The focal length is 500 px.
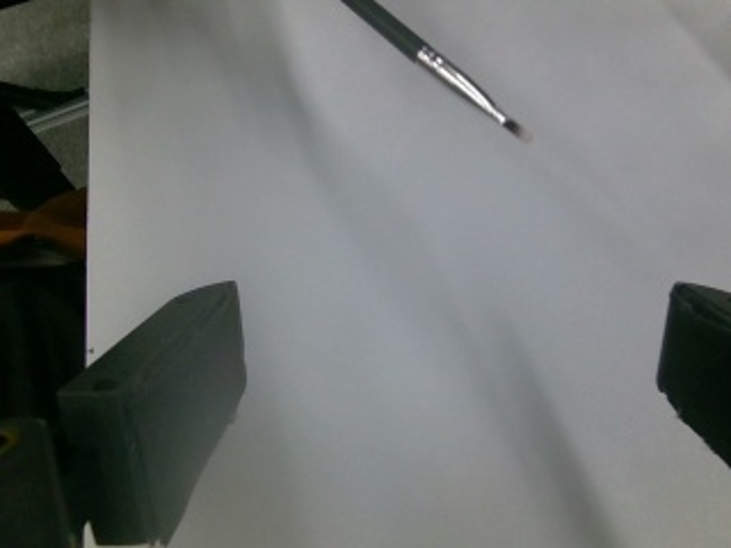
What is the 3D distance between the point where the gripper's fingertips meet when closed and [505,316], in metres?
0.071

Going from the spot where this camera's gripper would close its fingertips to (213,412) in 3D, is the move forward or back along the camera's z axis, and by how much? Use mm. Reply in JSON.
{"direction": "back", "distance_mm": 27}

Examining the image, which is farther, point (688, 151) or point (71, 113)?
point (71, 113)

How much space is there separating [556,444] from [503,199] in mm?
93

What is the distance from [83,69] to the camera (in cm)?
135.0

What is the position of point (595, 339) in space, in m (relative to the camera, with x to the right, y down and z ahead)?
(0.079, 0.022, 0.163)

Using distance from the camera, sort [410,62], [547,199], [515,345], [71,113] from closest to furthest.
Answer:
[515,345] → [547,199] → [410,62] → [71,113]

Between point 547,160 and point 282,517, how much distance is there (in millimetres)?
164

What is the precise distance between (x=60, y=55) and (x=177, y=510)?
165.8 cm

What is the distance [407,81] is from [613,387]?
6.28 inches

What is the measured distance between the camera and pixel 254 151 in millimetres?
231

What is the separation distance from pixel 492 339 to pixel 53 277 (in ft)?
0.992

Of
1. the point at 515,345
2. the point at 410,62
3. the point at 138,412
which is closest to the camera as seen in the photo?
the point at 138,412

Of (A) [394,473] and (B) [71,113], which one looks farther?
(B) [71,113]

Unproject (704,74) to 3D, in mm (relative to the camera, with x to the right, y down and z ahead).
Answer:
(144, -85, 198)

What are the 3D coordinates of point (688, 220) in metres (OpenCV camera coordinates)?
(0.120, -0.020, 0.173)

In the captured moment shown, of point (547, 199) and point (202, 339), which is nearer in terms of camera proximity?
point (202, 339)

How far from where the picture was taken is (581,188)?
0.188 meters

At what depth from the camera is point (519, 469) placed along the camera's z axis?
0.152m

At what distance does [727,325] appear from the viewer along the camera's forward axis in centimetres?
7.3

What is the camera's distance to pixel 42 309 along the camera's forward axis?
0.310 metres

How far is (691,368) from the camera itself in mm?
82

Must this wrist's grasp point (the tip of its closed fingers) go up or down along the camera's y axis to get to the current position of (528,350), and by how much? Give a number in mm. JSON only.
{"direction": "down", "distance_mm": 20}

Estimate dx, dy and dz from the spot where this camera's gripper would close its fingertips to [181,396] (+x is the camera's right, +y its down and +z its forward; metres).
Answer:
(-0.045, 0.011, -0.038)

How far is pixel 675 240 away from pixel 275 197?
15.9cm

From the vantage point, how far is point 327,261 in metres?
0.199

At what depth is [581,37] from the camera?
0.220 metres
